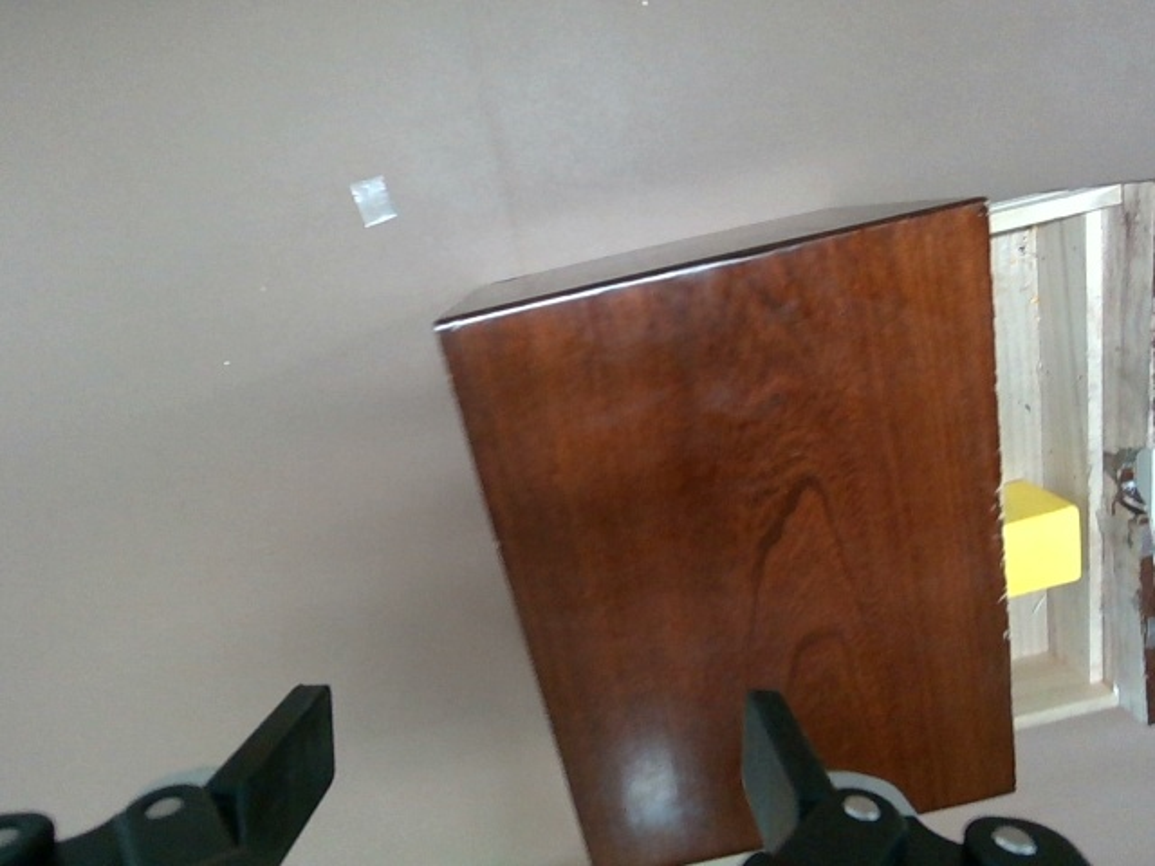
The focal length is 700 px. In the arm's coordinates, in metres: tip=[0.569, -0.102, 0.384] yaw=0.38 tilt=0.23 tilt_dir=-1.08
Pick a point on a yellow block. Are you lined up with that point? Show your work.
Yellow block: pixel (1040, 522)
Where the gripper would land: (551, 455)
Error right in the image ≈ 0.282 m
Error up in the image ≈ -0.065 m
Image right, in the arm's axes = (cos(yaw), sin(yaw)) = (cos(0.38), sin(0.38)) = (0.929, 0.371)
Image up, in the arm's axes = (-sin(yaw), cos(yaw)) = (-0.371, 0.929)
Move = error right × image right + error up × image up = 0.282 × (0.929, 0.371) + (-0.065) × (-0.371, 0.929) = (0.286, 0.044) m
Target = tip + move = (0.569, -0.102) + (0.286, 0.044) = (0.855, -0.058) m
Distance to move = √(0.286² + 0.044²) = 0.289 m
Lined up (within 0.02 m)? 0.289 ≥ 0.02, so no
